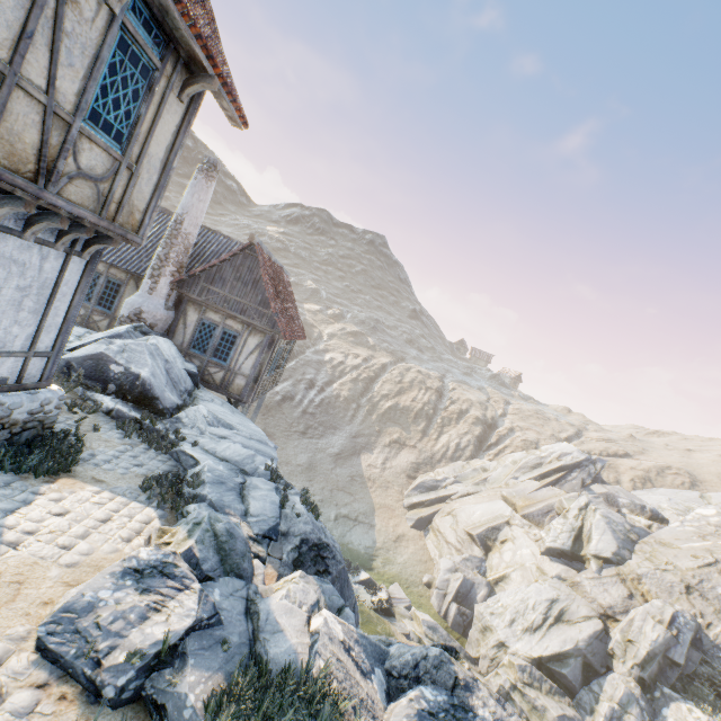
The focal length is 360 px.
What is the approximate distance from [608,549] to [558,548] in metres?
2.77

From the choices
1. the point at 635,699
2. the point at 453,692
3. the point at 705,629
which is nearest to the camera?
the point at 453,692

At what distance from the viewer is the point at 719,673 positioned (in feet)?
51.9

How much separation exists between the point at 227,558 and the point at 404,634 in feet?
61.4

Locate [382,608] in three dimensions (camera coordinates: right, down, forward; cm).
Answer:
(123, 1395, 2025)

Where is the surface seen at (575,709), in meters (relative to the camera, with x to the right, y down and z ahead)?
(9.20, 14.95, 15.46)

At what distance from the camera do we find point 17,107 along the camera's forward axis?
385 cm

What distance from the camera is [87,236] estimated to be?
5543 mm

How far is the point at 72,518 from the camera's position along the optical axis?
518 centimetres

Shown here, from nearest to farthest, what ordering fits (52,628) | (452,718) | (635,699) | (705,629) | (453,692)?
(52,628)
(452,718)
(453,692)
(635,699)
(705,629)

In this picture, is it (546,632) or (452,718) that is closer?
(452,718)

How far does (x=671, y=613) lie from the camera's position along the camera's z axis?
17.0 m

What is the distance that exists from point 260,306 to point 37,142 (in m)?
9.78

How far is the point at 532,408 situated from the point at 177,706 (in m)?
63.6

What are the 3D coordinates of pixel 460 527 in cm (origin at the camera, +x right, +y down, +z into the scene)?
(783, 1315, 2833)

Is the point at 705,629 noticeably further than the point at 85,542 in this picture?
Yes

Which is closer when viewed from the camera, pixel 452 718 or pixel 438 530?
pixel 452 718

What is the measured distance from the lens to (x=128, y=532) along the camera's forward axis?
5.38 metres

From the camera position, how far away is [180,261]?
1351 cm

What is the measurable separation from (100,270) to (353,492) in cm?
2504

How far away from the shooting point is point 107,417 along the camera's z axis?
27.9ft

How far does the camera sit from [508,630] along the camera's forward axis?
18781 mm

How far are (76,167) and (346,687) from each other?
7.26 metres
